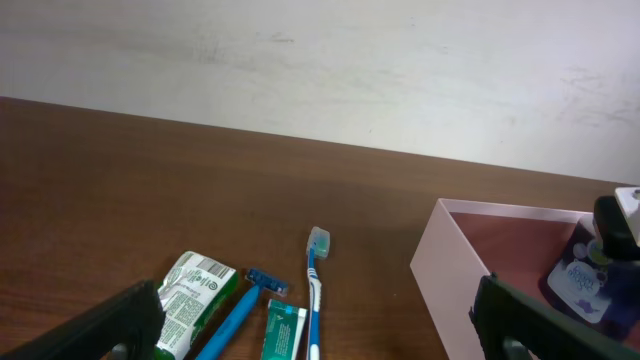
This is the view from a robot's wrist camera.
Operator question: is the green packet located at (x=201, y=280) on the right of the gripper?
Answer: No.
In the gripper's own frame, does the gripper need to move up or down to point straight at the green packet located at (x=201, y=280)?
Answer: Down.
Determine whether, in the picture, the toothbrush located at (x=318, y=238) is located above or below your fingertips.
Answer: Above.
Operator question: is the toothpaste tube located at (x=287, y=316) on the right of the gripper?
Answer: No.
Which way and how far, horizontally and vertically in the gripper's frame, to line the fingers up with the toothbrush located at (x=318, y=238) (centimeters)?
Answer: Left by 0.3 centimeters, down by 14.4 centimeters.
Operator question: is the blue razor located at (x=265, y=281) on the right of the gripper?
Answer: No.
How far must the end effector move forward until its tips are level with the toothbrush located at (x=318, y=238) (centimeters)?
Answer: 22.4 centimeters.
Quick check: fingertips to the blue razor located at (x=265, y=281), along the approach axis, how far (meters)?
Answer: 0.157 meters.
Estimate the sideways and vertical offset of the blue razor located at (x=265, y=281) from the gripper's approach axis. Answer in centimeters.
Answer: Left by 5.1 centimeters, down by 14.3 centimeters.
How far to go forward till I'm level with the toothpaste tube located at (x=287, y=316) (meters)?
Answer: 0.123 meters.
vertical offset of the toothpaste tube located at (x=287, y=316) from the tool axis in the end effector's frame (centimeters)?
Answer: Down by 14.9 centimeters.
